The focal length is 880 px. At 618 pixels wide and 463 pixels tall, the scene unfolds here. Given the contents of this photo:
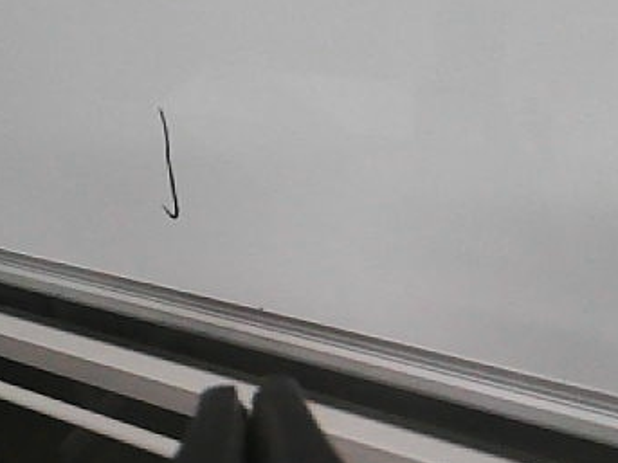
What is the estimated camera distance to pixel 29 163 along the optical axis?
381 mm

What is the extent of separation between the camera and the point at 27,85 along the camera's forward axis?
0.355 m

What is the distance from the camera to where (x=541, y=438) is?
1.108ft

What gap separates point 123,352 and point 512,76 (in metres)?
0.250

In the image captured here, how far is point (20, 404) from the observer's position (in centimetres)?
50.7

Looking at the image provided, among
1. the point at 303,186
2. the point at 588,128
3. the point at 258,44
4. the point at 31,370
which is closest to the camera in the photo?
the point at 588,128

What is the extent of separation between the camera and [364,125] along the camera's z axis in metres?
0.293

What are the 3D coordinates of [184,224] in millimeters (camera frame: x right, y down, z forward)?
(-51, -3, 356)

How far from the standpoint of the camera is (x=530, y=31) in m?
0.252

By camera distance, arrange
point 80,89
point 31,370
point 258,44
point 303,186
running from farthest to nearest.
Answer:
point 31,370 > point 80,89 > point 303,186 > point 258,44

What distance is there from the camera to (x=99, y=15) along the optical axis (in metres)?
0.318

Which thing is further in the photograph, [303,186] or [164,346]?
[164,346]

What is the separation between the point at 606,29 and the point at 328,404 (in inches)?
8.09

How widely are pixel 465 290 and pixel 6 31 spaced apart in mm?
204

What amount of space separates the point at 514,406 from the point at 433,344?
0.115ft

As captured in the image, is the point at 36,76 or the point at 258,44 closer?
the point at 258,44

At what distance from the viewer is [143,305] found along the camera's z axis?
0.392 metres

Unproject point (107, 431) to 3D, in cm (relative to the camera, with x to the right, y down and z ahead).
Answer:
(-10.9, 10.8, 47.5)

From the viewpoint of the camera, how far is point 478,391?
32.7 cm

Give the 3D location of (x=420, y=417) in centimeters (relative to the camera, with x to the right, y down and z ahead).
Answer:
(4.6, 7.7, 37.1)

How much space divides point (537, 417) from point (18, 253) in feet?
0.820

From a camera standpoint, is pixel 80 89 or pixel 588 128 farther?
pixel 80 89

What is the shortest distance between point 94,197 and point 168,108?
0.068 metres
